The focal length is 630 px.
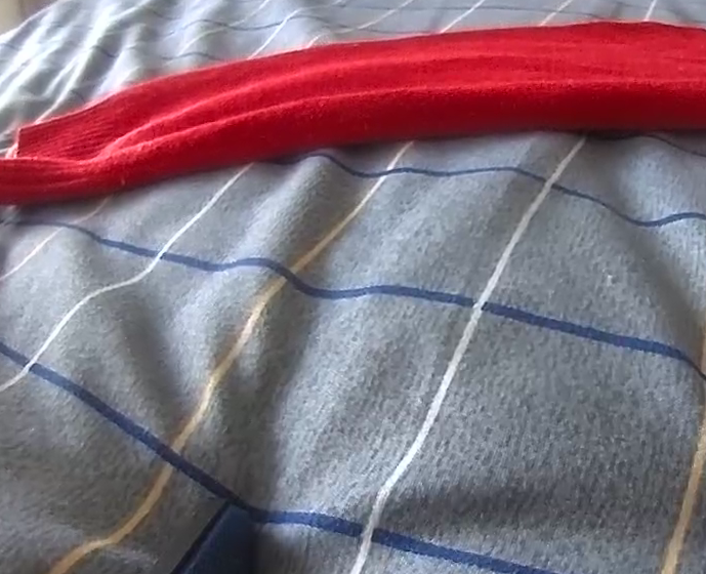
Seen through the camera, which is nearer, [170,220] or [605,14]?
[170,220]

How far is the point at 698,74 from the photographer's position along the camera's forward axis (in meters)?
0.208

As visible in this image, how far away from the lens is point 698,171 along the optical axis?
0.162 meters

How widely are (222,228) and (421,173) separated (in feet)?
0.188

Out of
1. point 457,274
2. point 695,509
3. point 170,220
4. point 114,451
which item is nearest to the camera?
point 695,509

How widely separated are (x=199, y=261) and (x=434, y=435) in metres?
0.085

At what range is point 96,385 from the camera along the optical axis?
5.03 inches

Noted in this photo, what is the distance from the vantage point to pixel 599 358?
0.359 ft

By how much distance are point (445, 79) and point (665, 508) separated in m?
0.171

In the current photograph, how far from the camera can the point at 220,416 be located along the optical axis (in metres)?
0.116

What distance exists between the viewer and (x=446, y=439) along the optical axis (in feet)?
0.334

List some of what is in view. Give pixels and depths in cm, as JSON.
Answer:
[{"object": "grey checked bedspread", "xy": [425, 367], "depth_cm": 11.6}]

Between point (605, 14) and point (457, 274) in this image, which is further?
point (605, 14)

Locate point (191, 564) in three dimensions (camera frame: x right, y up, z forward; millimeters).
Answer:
(-25, -38, 83)

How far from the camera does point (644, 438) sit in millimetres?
93

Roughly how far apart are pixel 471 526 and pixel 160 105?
8.59 inches

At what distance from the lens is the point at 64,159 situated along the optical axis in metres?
0.215

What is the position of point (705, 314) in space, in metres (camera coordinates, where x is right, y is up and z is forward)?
(0.071, -0.005, 0.113)
